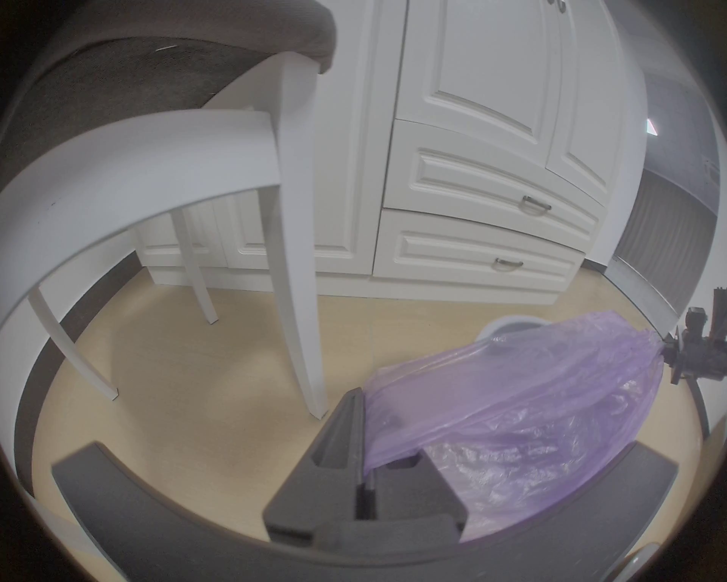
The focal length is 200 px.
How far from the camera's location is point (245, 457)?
22.2 centimetres

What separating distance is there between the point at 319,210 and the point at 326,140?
146 millimetres

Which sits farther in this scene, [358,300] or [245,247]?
[358,300]

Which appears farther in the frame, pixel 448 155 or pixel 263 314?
pixel 263 314

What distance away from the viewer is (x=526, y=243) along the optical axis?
0.452 m

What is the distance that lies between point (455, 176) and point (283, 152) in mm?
404

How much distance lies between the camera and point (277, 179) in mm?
86

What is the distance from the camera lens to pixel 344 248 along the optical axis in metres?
0.466

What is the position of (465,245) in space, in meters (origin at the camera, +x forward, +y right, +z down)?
(0.466, 0.263, -0.120)

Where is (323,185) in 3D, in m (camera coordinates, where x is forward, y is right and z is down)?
(0.373, -0.084, -0.220)

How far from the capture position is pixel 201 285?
1.217 feet

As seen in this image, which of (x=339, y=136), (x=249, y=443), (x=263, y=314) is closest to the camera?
(x=249, y=443)

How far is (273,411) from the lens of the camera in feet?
0.965

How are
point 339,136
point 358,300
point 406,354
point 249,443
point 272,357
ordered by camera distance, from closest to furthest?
point 249,443, point 339,136, point 272,357, point 406,354, point 358,300

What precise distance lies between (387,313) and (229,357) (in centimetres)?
40.2

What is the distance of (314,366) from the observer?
20.1 cm

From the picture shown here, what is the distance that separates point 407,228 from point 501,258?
29.9cm

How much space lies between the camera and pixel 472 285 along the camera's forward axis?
55.0 cm

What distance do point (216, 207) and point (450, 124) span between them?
0.545 m

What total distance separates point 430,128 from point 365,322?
18.03 inches

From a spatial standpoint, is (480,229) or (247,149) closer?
(247,149)

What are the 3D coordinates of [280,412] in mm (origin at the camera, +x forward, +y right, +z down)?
(295, -146, 211)

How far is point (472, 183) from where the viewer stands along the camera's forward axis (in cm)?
36.4
